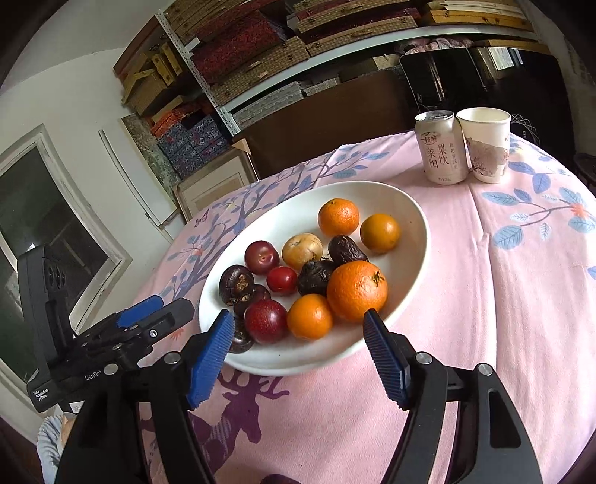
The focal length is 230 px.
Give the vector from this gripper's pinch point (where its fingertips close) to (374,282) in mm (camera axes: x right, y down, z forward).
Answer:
(49, -17, 20)

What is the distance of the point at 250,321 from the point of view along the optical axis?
7.01 inches

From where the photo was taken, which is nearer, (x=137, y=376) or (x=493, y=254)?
(x=137, y=376)

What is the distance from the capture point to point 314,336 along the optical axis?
158 mm

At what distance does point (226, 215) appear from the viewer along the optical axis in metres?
0.513

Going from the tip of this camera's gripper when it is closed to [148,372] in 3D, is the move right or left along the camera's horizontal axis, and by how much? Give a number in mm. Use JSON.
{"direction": "left", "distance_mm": 62}

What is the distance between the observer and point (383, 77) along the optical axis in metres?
0.718

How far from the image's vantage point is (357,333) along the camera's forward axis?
157mm

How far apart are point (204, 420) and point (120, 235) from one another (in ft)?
4.418

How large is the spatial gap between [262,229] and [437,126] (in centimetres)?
27.2

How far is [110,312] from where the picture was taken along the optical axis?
915mm

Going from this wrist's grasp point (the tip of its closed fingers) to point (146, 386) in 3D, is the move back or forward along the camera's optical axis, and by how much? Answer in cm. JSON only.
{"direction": "back", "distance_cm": 6.8}

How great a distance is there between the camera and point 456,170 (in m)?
0.222

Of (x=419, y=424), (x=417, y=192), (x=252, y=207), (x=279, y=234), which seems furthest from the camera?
(x=252, y=207)

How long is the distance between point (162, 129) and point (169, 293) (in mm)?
1419

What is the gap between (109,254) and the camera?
3.399 feet

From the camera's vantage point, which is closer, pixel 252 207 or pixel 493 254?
pixel 493 254

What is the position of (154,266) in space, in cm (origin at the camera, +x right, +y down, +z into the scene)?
(-91.3, 7.8, 123.2)

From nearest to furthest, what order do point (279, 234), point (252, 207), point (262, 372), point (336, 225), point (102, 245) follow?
1. point (262, 372)
2. point (336, 225)
3. point (279, 234)
4. point (252, 207)
5. point (102, 245)

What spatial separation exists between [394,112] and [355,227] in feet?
2.923

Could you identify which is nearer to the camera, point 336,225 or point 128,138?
point 336,225

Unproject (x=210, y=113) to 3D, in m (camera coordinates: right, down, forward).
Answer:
(-0.526, -0.827, 1.093)

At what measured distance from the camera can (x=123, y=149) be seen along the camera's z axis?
1031mm

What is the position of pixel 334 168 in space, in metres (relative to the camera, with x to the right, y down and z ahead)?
(0.067, -0.166, 0.421)

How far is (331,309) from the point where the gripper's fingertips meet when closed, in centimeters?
4.2

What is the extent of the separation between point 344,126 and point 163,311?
41.33 inches

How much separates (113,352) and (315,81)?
1.310 meters
